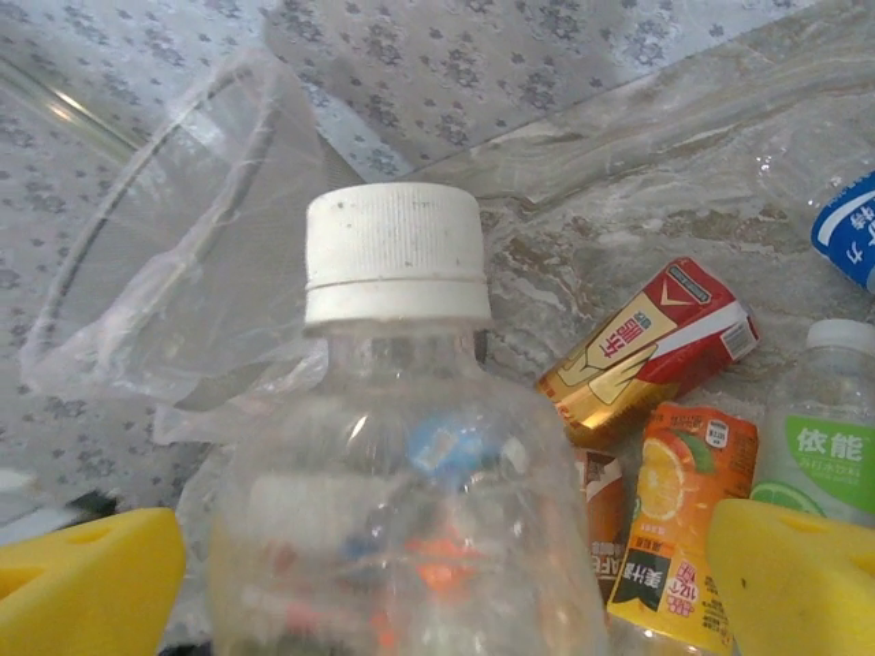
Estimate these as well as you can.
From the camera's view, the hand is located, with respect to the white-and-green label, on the left.
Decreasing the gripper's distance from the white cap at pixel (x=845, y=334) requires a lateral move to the right.
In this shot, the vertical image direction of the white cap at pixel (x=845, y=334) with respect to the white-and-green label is up.
